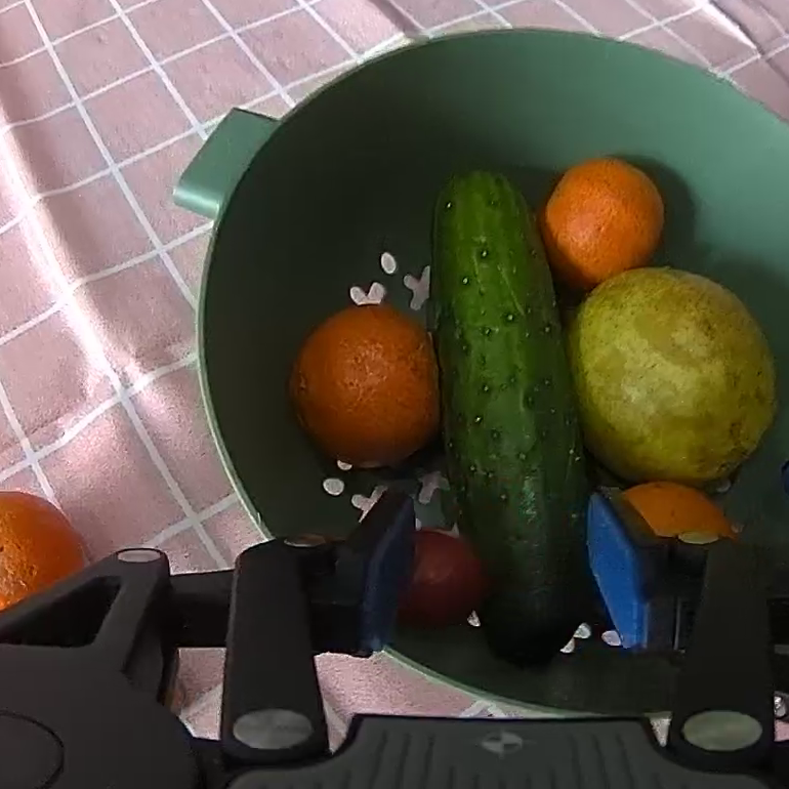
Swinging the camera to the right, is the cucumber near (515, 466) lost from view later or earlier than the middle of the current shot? Later.
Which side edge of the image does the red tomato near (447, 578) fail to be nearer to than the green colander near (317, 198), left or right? Left.
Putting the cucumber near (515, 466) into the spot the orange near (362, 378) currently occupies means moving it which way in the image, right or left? Left.
